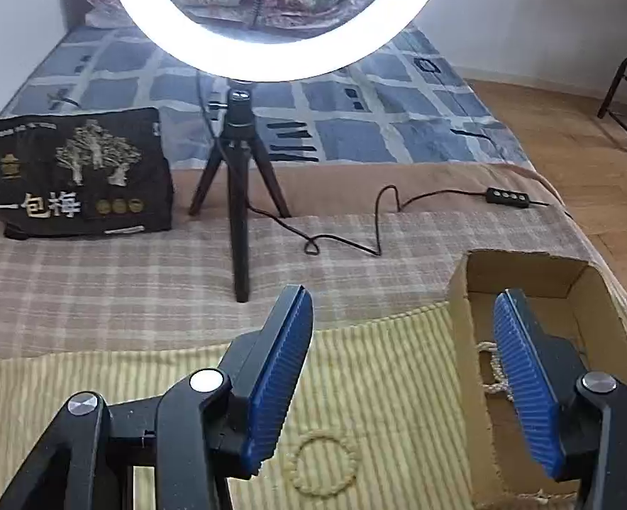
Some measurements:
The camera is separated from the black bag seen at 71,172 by 0.415 m.
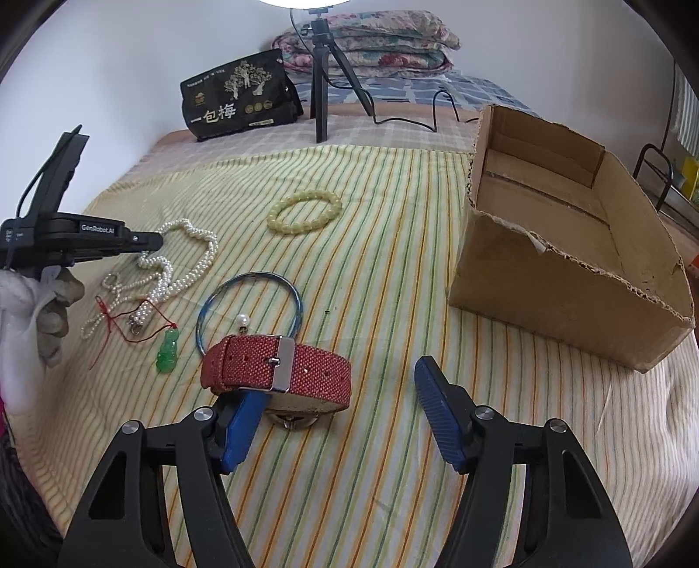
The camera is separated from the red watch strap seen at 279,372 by 0.081 m.
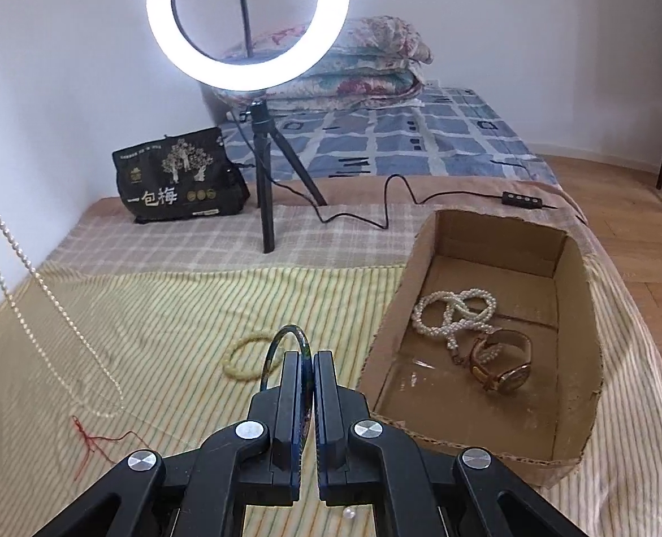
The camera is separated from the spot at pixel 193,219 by 0.558 m.
